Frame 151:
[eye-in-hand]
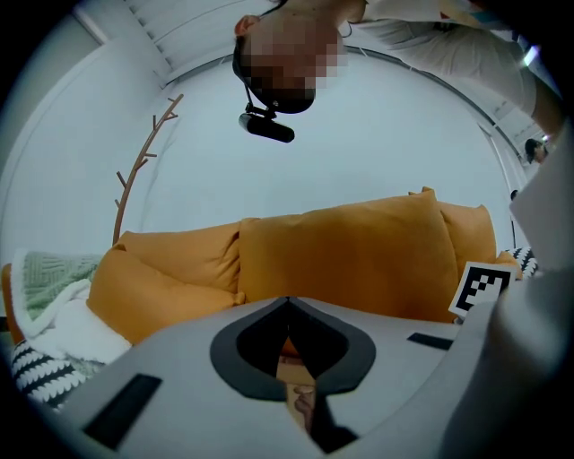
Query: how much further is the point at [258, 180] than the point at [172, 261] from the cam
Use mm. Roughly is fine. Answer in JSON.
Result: {"estimate_mm": 310}
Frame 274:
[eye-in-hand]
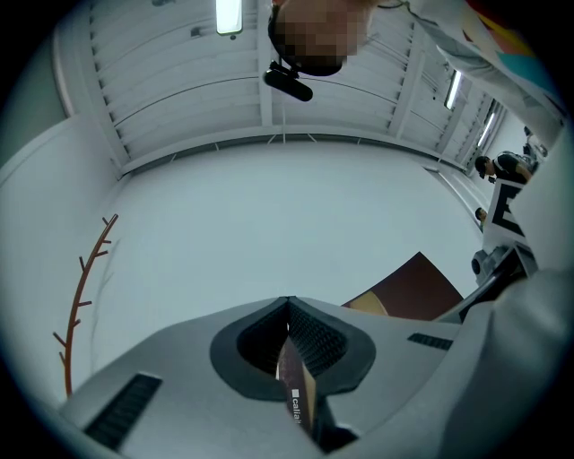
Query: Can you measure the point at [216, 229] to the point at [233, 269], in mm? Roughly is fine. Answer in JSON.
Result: {"estimate_mm": 261}
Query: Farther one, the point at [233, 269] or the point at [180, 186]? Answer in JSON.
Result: {"estimate": "point at [180, 186]"}
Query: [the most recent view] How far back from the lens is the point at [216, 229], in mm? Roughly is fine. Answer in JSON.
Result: {"estimate_mm": 680}
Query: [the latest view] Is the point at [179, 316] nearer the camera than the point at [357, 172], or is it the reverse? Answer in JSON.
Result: {"estimate": "point at [179, 316]"}
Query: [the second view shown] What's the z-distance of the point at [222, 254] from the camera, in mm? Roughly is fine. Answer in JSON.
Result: {"estimate_mm": 600}
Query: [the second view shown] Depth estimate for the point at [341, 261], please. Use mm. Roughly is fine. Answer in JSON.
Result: {"estimate_mm": 602}
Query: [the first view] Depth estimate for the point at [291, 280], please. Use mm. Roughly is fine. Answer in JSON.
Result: {"estimate_mm": 235}
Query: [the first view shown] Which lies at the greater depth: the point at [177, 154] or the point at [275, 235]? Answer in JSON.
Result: {"estimate": "point at [177, 154]"}
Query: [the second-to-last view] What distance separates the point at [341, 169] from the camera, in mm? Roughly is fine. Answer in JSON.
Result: {"estimate_mm": 534}
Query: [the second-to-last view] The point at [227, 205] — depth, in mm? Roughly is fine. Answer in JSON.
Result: {"estimate_mm": 566}
